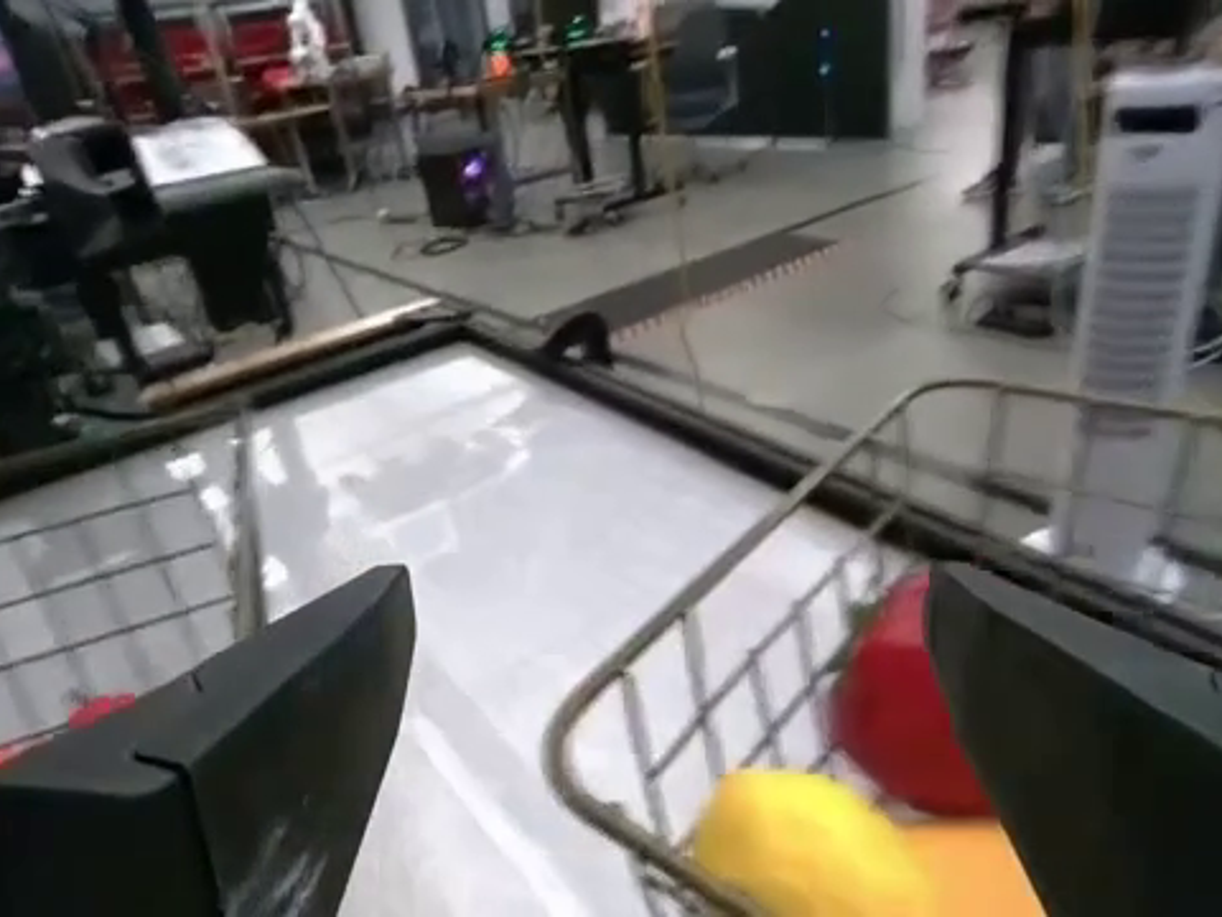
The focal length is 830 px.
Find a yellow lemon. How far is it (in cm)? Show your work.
Location: (800, 844)
Edge pixels: (693, 843), (905, 843)
Size in pixels = 905 - 693 = 212 px
Real size: about 5.1 cm
Depth = focal length * real size / size in pixels = 830 * 5.1 / 212 = 20.0 cm
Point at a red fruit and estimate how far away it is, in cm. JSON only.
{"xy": [892, 717], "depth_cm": 23.3}
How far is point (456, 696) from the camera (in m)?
0.37
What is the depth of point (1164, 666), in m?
0.07
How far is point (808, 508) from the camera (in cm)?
46.6
